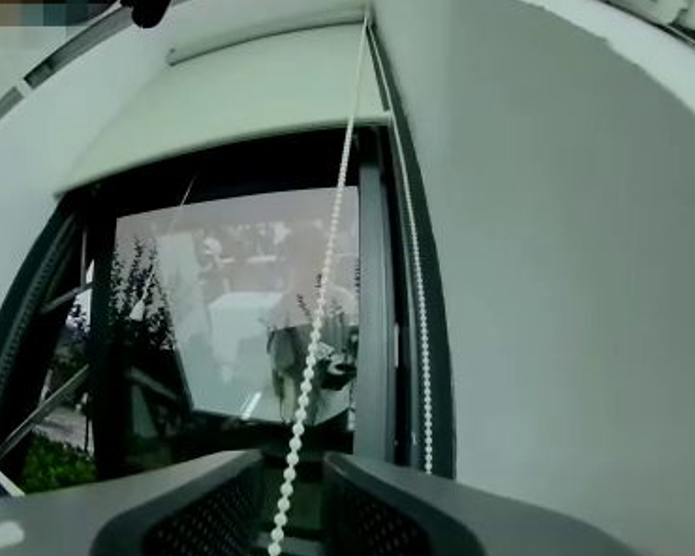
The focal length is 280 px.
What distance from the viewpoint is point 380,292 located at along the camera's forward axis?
1.035 feet

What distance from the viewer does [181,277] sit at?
542mm

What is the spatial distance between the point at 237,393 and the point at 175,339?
0.586 ft

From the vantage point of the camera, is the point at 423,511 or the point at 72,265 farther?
the point at 72,265

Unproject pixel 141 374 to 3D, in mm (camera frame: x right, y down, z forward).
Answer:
(-443, 201, 492)

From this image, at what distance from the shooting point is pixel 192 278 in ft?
1.768

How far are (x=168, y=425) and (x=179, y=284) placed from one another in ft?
1.011

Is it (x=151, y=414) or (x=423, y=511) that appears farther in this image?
(x=151, y=414)

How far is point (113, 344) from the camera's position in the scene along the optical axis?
50.7cm

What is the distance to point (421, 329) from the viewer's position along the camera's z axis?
0.250 metres

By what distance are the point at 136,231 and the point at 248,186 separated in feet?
1.013

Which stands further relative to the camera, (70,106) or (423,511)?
(70,106)

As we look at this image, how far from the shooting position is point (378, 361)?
0.895 feet

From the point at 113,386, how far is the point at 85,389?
96 millimetres

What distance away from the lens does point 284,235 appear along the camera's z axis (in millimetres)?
549

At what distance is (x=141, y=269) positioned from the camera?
1.806 ft

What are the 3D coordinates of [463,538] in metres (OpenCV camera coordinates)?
(0.025, 0.050, 0.041)

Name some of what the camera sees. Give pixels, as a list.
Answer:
- window pane (203, 318)
- roller blind (243, 100)
